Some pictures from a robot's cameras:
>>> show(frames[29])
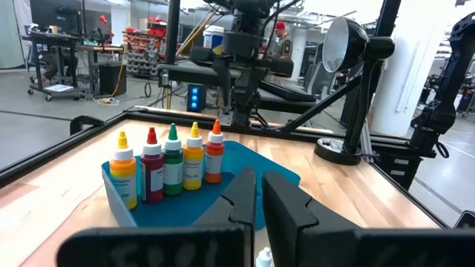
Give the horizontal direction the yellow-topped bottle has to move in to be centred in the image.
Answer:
right
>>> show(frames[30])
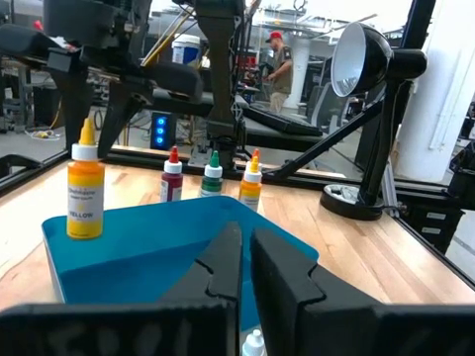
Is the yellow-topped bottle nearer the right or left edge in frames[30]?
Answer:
left
